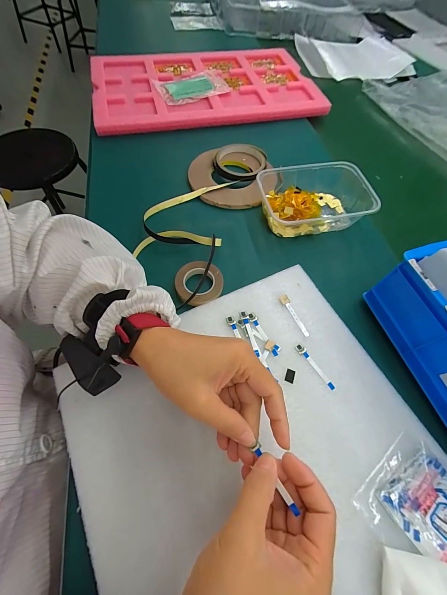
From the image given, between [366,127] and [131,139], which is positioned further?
[366,127]

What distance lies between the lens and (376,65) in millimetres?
725

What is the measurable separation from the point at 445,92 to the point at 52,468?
3.670 feet

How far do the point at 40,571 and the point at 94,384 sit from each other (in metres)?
0.167

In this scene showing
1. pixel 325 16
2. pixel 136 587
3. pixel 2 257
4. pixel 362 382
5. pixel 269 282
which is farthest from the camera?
pixel 325 16

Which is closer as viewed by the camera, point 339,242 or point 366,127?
point 339,242

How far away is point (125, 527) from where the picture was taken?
0.751 feet

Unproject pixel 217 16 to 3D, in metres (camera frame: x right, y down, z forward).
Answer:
(-0.018, -0.921, 0.865)

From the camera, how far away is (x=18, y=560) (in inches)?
9.01

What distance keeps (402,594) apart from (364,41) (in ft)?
3.876

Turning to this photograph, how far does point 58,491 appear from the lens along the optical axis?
11.27 inches

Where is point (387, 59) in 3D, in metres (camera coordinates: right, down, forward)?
(0.448, -0.651, 0.727)

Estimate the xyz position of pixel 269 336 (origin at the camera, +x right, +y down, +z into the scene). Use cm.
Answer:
(5.5, 4.7, 31.7)

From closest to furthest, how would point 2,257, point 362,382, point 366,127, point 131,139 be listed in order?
point 2,257 → point 362,382 → point 131,139 → point 366,127

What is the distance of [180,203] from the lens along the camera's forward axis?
432 millimetres

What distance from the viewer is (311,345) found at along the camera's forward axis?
31.7 centimetres

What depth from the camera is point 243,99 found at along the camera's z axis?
583 mm

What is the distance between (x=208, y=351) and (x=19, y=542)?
0.245 meters

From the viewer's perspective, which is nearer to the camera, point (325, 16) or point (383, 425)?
point (383, 425)

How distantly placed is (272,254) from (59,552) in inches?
16.13

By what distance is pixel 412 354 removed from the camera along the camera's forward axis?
1.000 feet

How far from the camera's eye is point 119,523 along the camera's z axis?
23.0cm

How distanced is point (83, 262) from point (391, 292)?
0.342 metres
